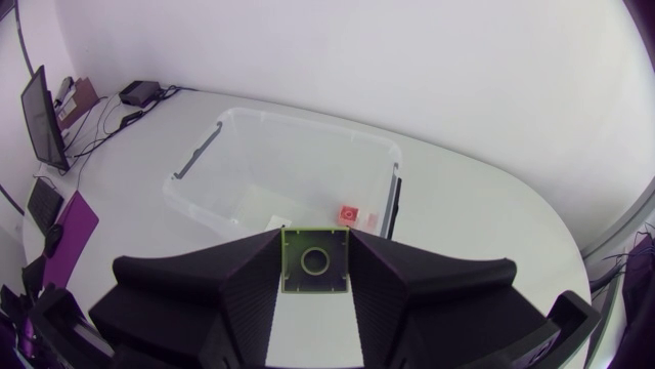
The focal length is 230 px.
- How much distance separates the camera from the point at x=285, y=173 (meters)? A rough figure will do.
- 0.42 meters
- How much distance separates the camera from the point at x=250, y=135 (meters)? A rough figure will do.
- 0.38 meters
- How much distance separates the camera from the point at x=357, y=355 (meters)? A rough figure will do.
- 0.27 meters
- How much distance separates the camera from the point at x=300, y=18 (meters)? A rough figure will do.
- 0.45 meters
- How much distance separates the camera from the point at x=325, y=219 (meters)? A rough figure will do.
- 0.43 meters
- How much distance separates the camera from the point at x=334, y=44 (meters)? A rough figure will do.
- 0.47 meters
